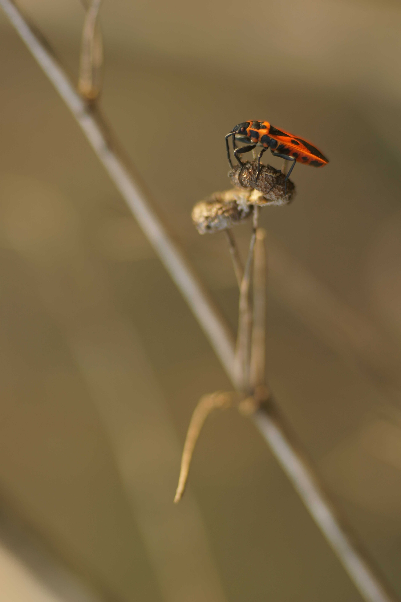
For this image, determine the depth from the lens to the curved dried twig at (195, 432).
5.5 centimetres
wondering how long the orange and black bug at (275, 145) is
1.0 centimetres
